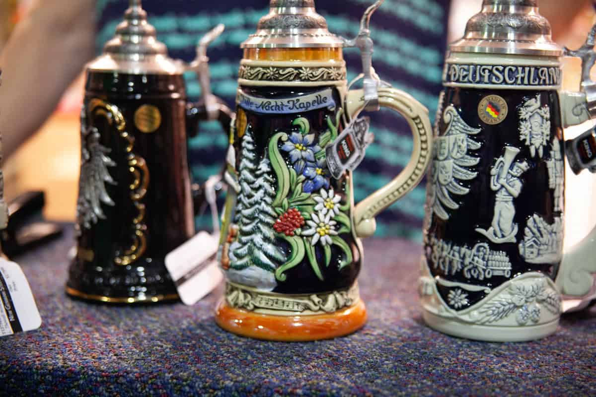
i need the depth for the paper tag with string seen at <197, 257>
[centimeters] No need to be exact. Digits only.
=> 66
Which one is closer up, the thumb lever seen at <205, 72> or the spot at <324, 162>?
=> spot at <324, 162>
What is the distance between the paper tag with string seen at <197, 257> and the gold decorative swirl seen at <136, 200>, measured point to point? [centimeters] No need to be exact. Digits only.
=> 6
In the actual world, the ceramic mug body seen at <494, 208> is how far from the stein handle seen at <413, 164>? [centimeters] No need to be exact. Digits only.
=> 5
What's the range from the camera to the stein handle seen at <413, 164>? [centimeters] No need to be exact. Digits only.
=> 58
